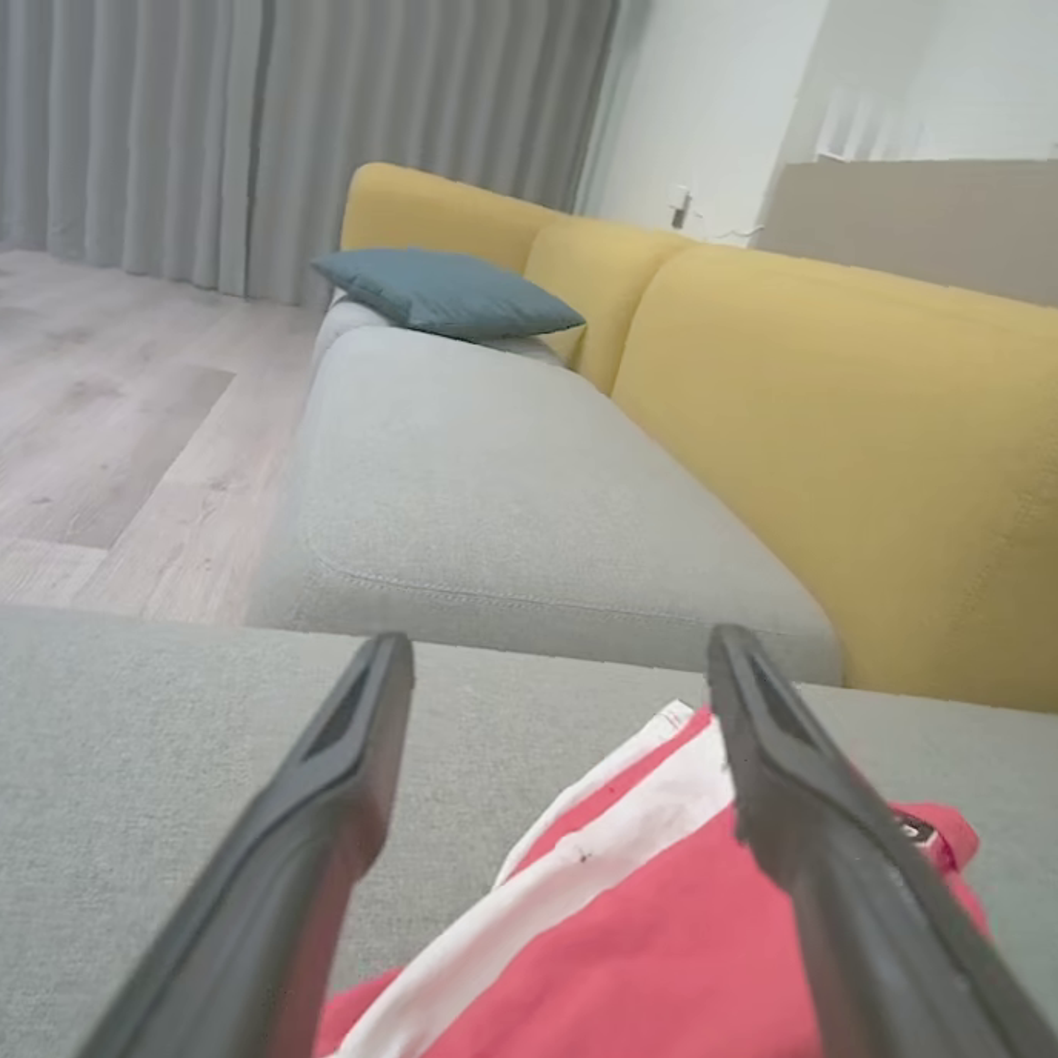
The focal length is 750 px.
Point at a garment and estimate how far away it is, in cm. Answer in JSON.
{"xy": [606, 989], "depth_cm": 22.7}
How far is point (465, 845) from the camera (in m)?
0.311
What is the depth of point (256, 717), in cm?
35.9
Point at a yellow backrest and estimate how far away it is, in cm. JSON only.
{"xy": [989, 459], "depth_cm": 67.7}
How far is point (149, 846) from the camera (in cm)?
27.7
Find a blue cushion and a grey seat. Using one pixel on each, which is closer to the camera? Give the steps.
Blue cushion: at (442, 294), depth ≈ 161.0 cm
Grey seat: at (497, 525), depth ≈ 69.9 cm
Compare the depths: 69.9 < 161.0
Closer: grey seat
